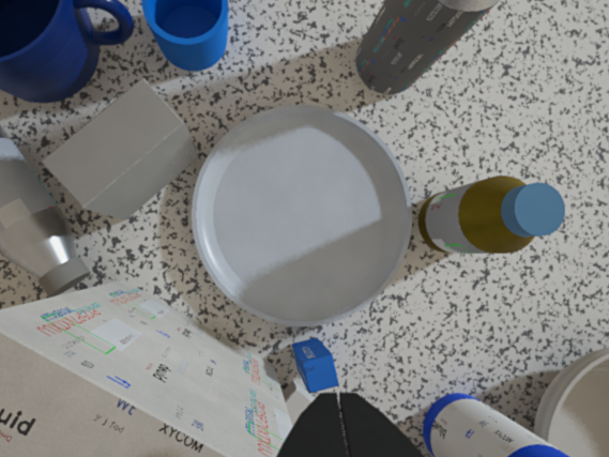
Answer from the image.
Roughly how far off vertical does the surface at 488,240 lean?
27 deg
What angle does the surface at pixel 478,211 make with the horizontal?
62 deg
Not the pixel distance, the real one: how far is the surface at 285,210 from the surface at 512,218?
16 cm
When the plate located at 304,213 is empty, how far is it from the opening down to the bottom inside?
1 cm
